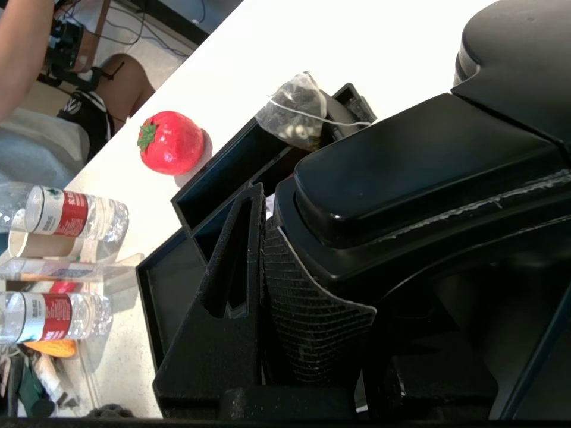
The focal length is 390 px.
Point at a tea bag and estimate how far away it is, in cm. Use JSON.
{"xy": [295, 112], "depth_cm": 26.3}
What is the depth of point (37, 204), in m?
0.484
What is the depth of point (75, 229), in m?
0.523
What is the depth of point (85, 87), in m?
1.104
